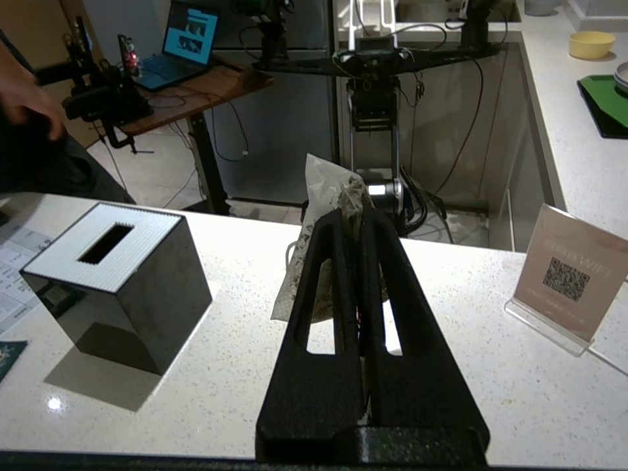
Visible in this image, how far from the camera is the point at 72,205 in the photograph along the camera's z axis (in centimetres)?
82.1

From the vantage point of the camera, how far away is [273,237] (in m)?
0.687

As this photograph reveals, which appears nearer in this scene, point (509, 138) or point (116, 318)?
point (116, 318)

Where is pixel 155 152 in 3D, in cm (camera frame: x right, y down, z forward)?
(-99.5, -51.7, 258.5)

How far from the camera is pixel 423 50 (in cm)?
132.0

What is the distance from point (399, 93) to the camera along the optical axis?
129.8 cm

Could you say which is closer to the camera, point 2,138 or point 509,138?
point 2,138

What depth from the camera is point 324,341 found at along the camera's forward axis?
0.524 meters

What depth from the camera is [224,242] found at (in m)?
0.689

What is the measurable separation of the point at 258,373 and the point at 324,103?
1323mm

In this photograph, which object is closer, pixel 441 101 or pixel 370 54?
pixel 370 54

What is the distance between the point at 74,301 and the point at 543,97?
106.6 centimetres

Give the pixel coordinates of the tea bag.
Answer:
[322,183]

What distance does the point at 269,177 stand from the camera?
1.940m

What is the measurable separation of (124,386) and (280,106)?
137.9 cm

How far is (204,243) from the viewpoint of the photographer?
2.264ft

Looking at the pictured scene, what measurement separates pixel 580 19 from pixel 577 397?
1.366 metres

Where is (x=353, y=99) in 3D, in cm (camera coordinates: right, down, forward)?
(12.2, -42.9, 131.7)
